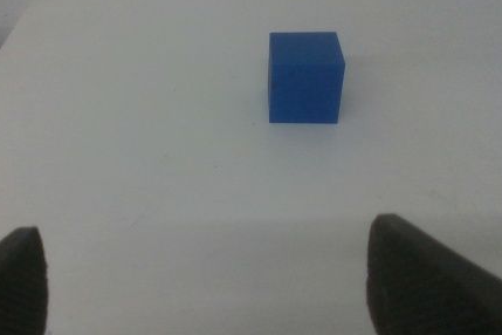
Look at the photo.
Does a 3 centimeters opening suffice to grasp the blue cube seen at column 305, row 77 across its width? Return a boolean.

False

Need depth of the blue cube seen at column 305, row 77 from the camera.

0.36 meters.

